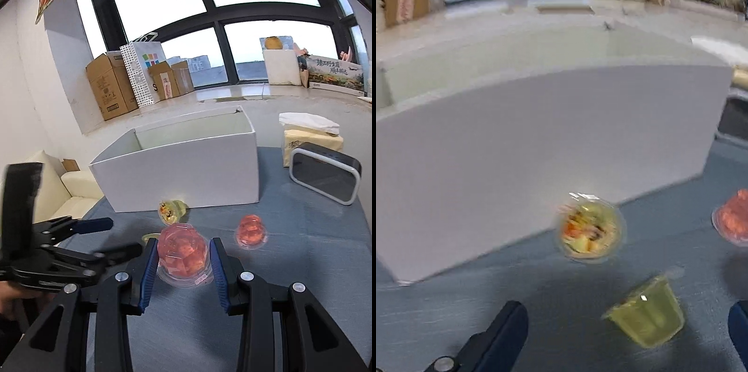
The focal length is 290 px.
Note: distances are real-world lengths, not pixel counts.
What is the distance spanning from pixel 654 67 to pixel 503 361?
17.1cm

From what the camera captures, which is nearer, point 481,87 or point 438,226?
point 481,87

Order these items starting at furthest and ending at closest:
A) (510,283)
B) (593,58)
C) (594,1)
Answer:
1. (594,1)
2. (593,58)
3. (510,283)

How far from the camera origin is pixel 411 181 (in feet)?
0.466

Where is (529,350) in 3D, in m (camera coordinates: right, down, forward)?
(-0.023, 0.091, 0.145)

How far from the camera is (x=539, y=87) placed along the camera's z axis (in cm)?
14.3

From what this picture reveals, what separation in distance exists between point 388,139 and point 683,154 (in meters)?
0.215

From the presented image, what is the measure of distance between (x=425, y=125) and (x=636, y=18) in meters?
0.426

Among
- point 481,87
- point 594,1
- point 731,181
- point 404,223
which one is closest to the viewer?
point 481,87

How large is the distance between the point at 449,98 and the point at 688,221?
19.3 centimetres

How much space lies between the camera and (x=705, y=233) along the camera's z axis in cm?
20.4

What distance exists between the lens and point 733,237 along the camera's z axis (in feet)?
0.650

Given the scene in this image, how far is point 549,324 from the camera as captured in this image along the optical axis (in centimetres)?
15.7

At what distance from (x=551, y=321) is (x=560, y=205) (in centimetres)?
8.0

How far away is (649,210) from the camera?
0.226 meters

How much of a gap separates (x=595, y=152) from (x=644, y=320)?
107 millimetres

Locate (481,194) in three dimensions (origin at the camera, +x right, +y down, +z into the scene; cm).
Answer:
(-4.9, 0.4, 16.8)

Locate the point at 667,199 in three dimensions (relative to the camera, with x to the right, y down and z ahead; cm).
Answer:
(9.0, 1.0, 23.7)

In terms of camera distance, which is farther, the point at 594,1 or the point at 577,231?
the point at 594,1

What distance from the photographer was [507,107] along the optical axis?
0.469 ft

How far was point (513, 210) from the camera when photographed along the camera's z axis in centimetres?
18.7

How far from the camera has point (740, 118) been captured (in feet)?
0.950
